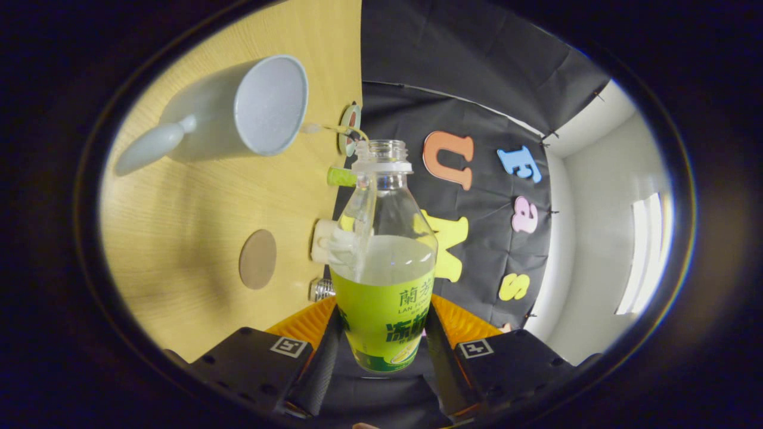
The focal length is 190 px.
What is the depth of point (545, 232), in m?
0.935
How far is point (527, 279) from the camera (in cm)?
88.6
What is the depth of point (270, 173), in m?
0.278
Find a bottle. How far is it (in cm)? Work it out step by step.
Pixel: (382, 243)
Edge pixels: (329, 256), (436, 256)
Size in the image = 436 - 329 = 107 px
Actual size ≈ 5.5 cm
Distance from the camera = focal length * actual size / size in the image = 190 * 5.5 / 107 = 9.8 cm
